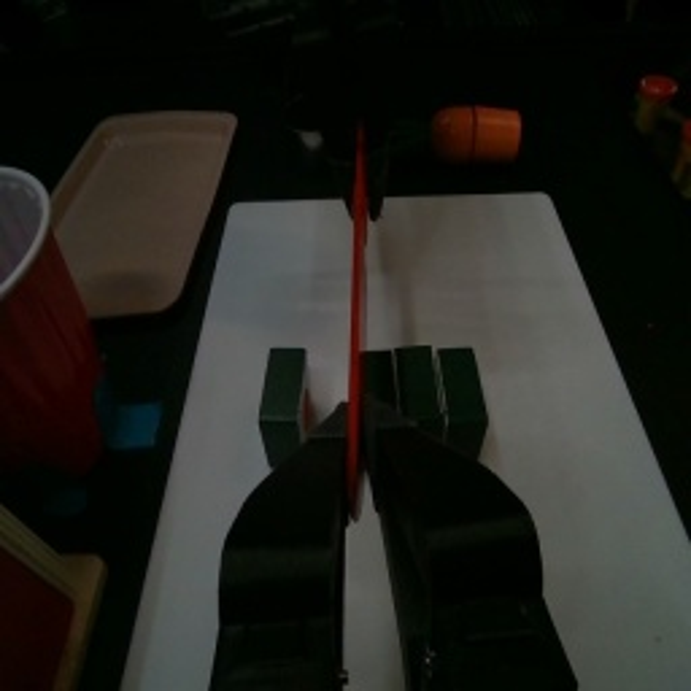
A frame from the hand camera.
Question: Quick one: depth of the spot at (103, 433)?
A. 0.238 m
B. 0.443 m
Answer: A

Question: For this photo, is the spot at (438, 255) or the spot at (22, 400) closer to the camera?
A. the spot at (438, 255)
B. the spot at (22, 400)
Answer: B

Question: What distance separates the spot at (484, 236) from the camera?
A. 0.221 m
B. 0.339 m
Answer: B

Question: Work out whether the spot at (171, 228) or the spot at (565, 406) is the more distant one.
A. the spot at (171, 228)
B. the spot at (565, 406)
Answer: A

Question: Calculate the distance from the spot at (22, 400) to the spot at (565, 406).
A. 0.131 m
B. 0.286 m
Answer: B

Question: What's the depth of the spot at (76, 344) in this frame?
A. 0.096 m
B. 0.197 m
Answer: B

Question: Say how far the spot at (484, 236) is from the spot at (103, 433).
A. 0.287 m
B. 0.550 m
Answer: A

